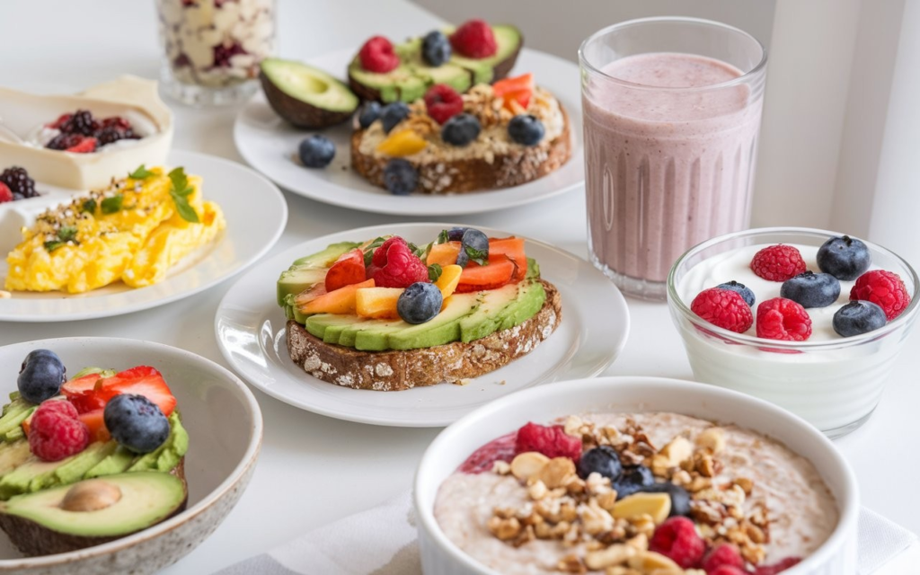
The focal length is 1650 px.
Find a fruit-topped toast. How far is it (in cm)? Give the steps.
Pixel: (416, 310)
Opposite edges: (289, 318), (560, 299)
Apparent size = √((560 - 289)² + (318 - 299)²) = 272 px
Real size ≈ 12.4 cm
Distance = focal length × real size / apparent size = 1650 × 12.4 / 272 = 75.2 cm
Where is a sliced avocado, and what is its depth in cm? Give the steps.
Pixel: (305, 93)
Opposite edges: (260, 73), (350, 114)
Apparent size = √((350 - 260)² + (114 - 73)²) = 99 px
Real size ≈ 5.9 cm
Distance = focal length × real size / apparent size = 1650 × 5.9 / 99 = 98.3 cm
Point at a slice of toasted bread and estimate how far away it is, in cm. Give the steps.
Pixel: (425, 358)
Opposite edges: (296, 363), (553, 331)
Apparent size = √((553 - 296)² + (363 - 331)²) = 259 px
Real size ≈ 11.7 cm
Distance = focal length × real size / apparent size = 1650 × 11.7 / 259 = 74.5 cm
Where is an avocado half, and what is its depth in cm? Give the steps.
Pixel: (429, 75)
Opposite edges: (351, 88), (519, 51)
Apparent size = √((519 - 351)² + (88 - 51)²) = 172 px
Real size ≈ 10.5 cm
Distance = focal length × real size / apparent size = 1650 × 10.5 / 172 = 100.7 cm
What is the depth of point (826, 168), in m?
0.824
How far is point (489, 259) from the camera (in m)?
0.784
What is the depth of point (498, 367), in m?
0.760
